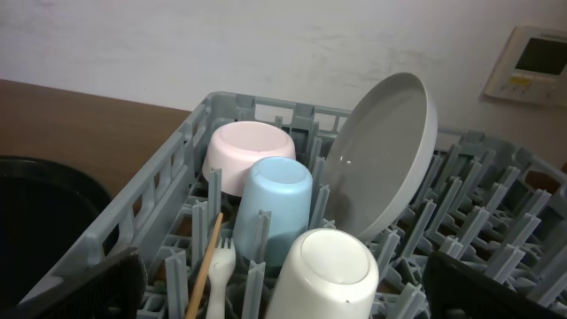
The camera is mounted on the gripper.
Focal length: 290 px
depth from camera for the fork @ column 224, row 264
Seen from the camera, the fork @ column 224, row 264 lies at a depth of 0.249 meters.
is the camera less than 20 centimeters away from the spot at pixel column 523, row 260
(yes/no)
no
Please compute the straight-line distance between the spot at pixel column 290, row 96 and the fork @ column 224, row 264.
The fork @ column 224, row 264 lies at a distance from the spot at pixel column 290, row 96 of about 0.416 meters.
